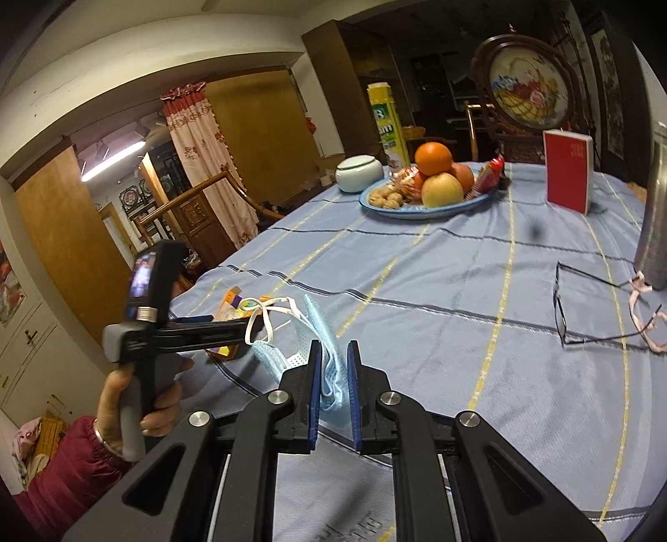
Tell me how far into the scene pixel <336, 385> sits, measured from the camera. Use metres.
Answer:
Approximately 0.125m.
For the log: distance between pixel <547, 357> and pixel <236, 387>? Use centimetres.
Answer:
I get 30.5cm.
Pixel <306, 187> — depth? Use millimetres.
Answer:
About 2348mm from the camera.
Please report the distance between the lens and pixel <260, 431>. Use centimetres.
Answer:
Looks like 6.1cm.
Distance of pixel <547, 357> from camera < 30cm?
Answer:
yes
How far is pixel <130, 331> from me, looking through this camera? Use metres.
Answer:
I'd estimate 0.136m.
